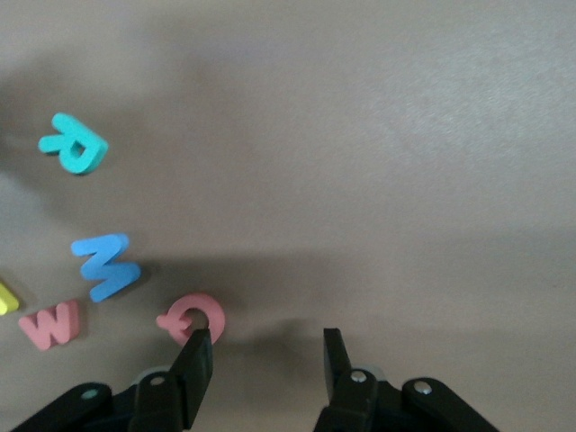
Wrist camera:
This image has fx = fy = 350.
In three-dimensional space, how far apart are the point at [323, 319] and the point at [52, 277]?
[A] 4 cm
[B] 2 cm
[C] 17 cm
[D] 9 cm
C
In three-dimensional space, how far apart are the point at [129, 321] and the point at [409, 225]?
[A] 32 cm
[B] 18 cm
B
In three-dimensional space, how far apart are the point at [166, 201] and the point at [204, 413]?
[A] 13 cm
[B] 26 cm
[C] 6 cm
A
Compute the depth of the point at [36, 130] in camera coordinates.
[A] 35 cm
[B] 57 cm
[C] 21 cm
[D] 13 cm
C
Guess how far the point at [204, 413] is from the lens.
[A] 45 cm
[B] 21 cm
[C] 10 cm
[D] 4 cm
B
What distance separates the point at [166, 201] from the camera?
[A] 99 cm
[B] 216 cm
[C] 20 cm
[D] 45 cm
C
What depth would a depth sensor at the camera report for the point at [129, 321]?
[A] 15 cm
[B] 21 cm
B
